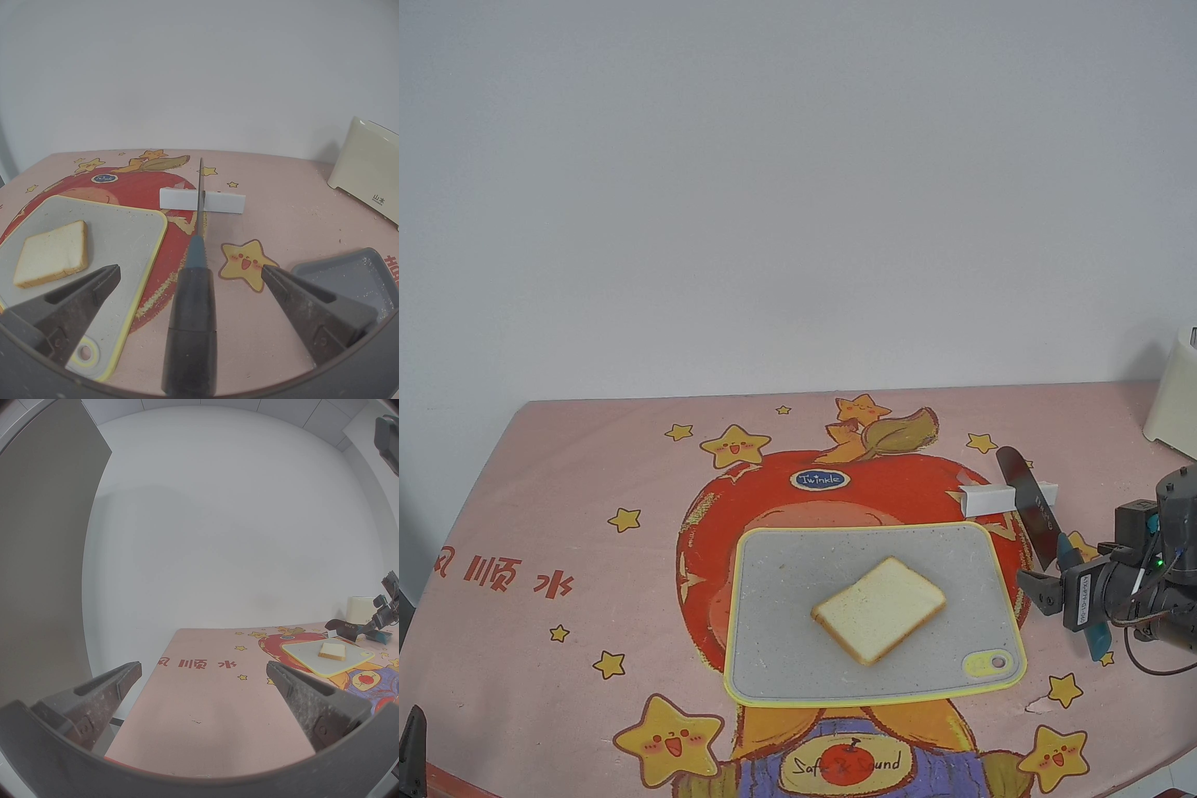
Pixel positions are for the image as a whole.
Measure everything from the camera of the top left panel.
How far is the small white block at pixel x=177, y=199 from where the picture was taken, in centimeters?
About 20.1 centimeters

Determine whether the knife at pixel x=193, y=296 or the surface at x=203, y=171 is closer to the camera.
The knife at pixel x=193, y=296

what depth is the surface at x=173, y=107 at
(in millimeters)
About 343 millimeters

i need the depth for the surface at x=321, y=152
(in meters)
About 0.374 meters

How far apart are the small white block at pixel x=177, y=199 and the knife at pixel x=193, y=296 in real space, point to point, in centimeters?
About 14.7 centimeters

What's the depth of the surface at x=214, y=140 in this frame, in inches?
About 15.4 inches

